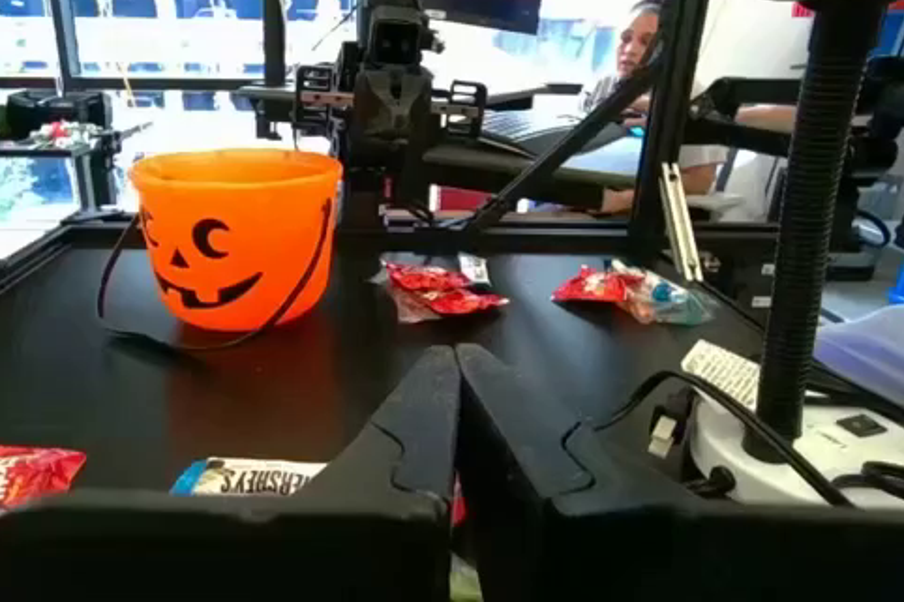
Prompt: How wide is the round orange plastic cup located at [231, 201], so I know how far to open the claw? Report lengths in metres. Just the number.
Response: 0.148

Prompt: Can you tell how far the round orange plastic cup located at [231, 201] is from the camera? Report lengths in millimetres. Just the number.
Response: 449

